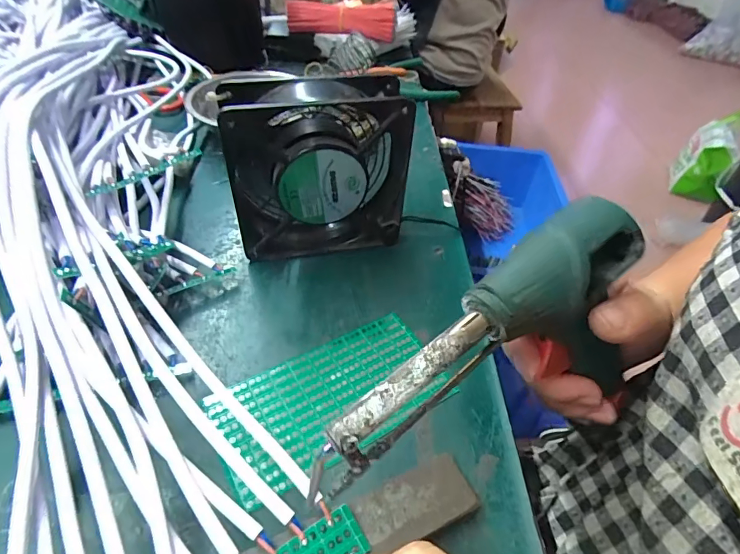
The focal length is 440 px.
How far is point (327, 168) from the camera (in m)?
0.289
